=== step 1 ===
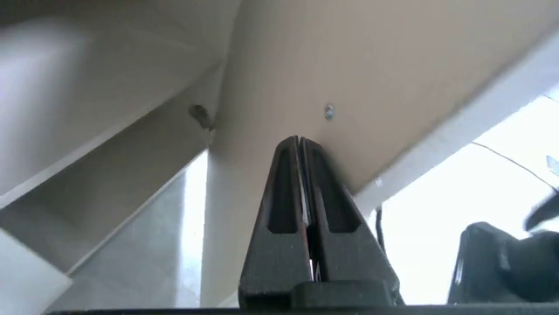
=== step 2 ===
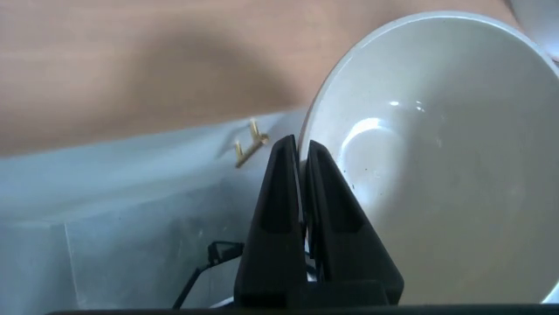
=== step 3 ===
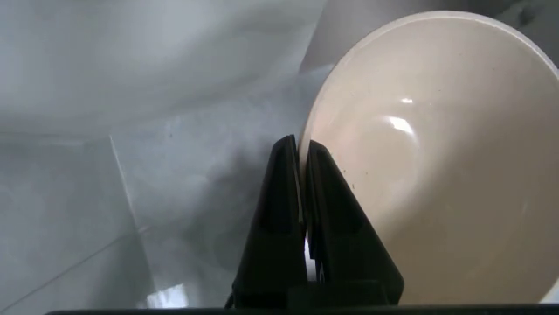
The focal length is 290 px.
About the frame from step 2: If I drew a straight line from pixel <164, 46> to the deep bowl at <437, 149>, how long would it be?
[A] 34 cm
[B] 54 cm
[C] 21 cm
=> C
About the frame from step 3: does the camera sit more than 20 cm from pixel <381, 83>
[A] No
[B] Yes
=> A
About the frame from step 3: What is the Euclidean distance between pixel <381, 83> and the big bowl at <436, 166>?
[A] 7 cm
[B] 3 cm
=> A
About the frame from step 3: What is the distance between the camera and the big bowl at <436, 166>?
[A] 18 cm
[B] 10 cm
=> A
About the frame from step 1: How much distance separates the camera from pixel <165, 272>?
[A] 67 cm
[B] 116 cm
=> A
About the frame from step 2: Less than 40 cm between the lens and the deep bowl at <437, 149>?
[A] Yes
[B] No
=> A
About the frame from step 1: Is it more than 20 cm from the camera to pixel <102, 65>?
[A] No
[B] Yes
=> B
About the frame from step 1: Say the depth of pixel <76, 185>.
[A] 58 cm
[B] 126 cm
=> A
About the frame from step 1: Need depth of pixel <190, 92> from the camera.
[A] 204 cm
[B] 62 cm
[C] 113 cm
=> B
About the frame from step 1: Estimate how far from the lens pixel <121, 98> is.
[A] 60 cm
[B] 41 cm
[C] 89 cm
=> B
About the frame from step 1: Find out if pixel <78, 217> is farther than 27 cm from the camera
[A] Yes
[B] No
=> A
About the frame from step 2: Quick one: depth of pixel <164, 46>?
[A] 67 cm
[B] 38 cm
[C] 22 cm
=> C
